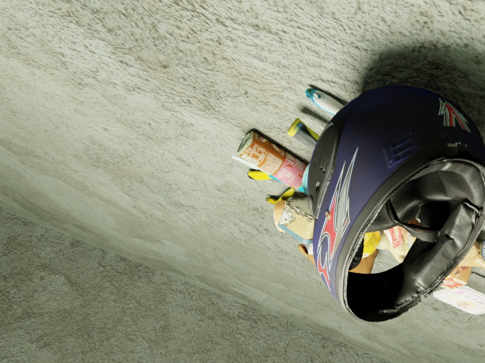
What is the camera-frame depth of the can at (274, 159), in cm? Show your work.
Edges: (240, 143), (302, 177)
True span across the line of sight: about 14.5 cm
Span in pixels = sqrt((302 - 240)^2 + (177 - 143)^2) = 71 px
Focal length: about 550 px
Distance from the camera = focal length * true span / span in pixels = 550 * 14.5 / 71 = 112.3 cm
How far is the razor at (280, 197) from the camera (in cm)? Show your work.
Edges: (266, 200), (294, 189)
True span across the line of sight: about 7.4 cm
Span in pixels = sqrt((294 - 266)^2 + (200 - 189)^2) = 30 px
Distance from the camera = focal length * true span / span in pixels = 550 * 7.4 / 30 = 135.7 cm
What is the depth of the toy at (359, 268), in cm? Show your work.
Edges: (297, 249), (377, 255)
True span across the line of sight: about 20.8 cm
Span in pixels = sqrt((377 - 297)^2 + (255 - 249)^2) = 80 px
Distance from the camera = focal length * true span / span in pixels = 550 * 20.8 / 80 = 143.0 cm
